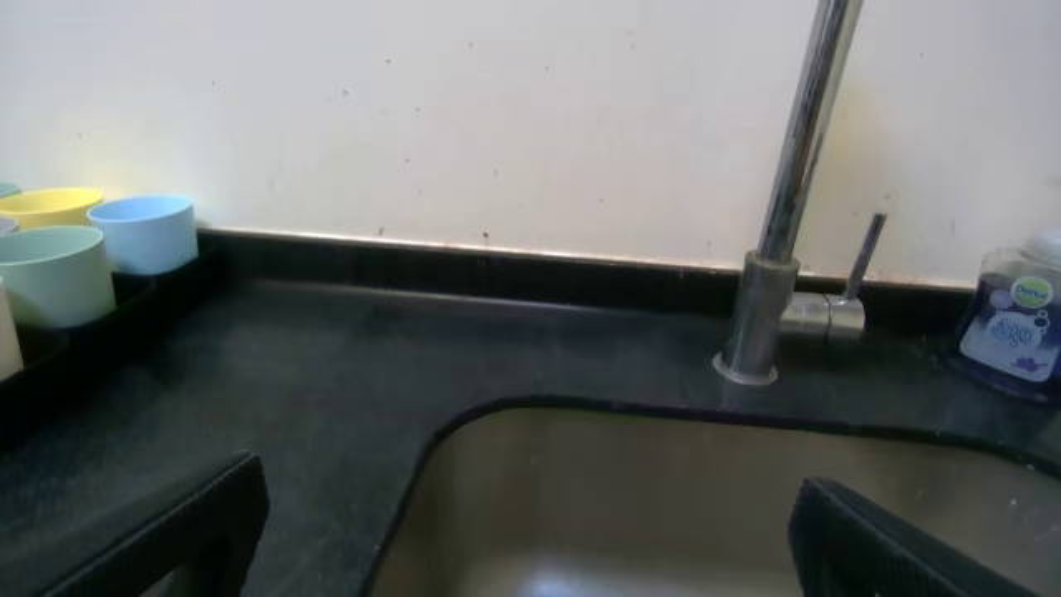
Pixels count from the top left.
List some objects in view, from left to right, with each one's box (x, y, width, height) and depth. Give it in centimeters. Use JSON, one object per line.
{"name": "yellow cup", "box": [0, 187, 103, 44], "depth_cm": 48.4}
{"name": "green cup", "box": [0, 226, 116, 102], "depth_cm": 36.5}
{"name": "black tray", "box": [0, 242, 225, 209], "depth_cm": 34.5}
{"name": "blue cup", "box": [88, 194, 109, 81], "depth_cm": 43.9}
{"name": "sink basin", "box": [370, 408, 691, 189], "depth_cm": 39.9}
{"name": "metal faucet", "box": [715, 0, 170, 385], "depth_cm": 38.1}
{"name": "purple soap bottle", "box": [955, 227, 106, 178], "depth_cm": 40.9}

